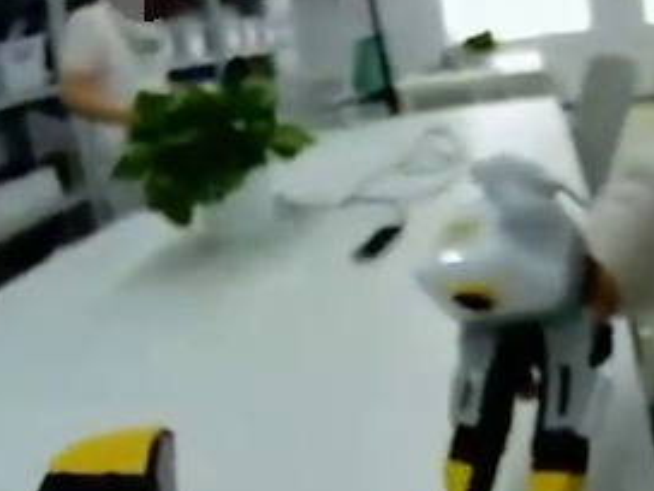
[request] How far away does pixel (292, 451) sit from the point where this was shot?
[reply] As far as I can tell, pixel (292, 451) is 40.0 cm from the camera.
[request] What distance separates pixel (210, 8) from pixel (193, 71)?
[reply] Measured point to point, pixel (210, 8) and pixel (193, 71) are 48.3 cm apart.
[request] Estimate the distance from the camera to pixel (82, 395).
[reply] Pixel (82, 395) lies at roughly 54.0 cm from the camera.
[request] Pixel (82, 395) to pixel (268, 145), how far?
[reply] Pixel (268, 145) lies at a distance from pixel (82, 395) of about 49.5 cm.
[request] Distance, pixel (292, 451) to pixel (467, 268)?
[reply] The real-world distance between pixel (292, 451) and pixel (467, 268) is approximately 25.4 cm.
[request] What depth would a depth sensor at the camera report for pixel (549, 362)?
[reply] Measured from the camera, pixel (549, 362) is 23.8 cm away.
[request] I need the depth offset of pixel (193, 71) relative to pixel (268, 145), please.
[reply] From the viewpoint, pixel (193, 71) is farther than pixel (268, 145) by approximately 261.0 cm.
